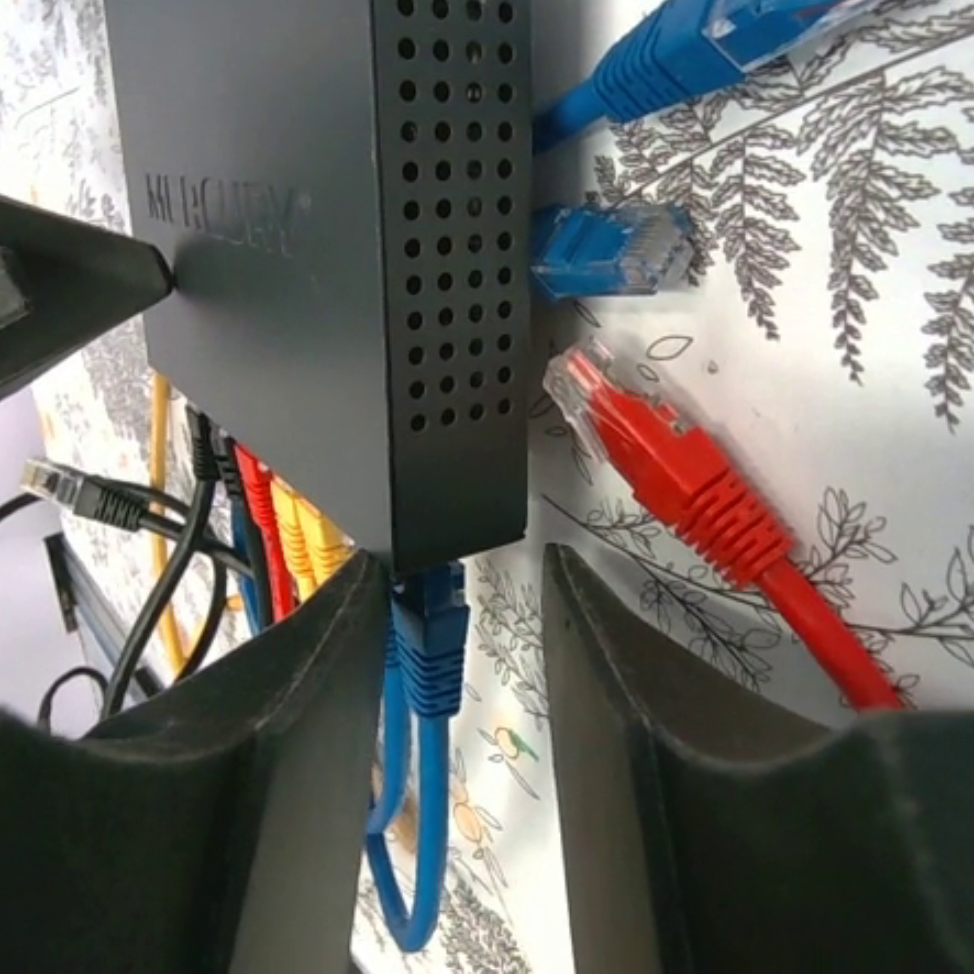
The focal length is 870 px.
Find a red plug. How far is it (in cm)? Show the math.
Position in the image: (676, 467)
Endpoints: (561, 357), (891, 686)
Apparent size = √((891 - 561)² + (686 - 357)²) = 466 px
True size ≈ 6.4 cm
Depth = focal length × true size / apparent size = 870 × 6.4 / 466 = 11.9 cm
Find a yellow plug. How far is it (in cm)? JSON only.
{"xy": [300, 561], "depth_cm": 20.2}
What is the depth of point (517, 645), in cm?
18.7
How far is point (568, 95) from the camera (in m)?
0.128
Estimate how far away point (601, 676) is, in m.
0.090
